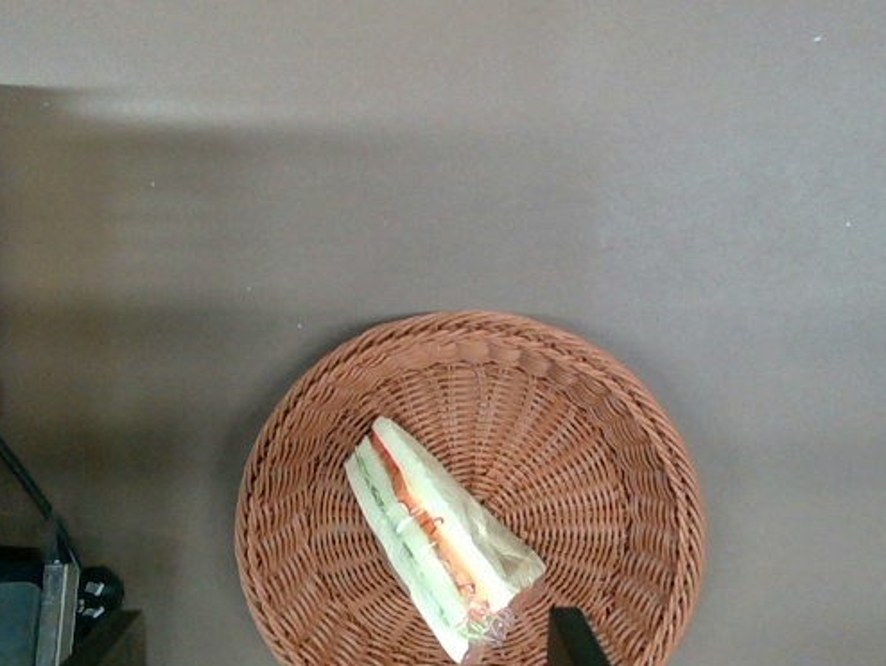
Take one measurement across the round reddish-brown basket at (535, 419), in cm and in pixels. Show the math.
Actual size ≈ 29.1 cm
Edges: (279, 657), (654, 402)
Apparent size = √((654 − 279)² + (657 − 402)²) = 453 px
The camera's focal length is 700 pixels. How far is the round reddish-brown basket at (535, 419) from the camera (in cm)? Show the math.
Depth = focal length × actual size / apparent size = 700 × 29.1 / 453 = 45.0 cm
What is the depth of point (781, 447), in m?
0.48
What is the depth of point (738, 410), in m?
0.47
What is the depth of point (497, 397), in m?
0.46
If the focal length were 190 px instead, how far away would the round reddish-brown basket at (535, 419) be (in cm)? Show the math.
Depth = focal length × actual size / apparent size = 190 × 29.1 / 453 = 12.2 cm
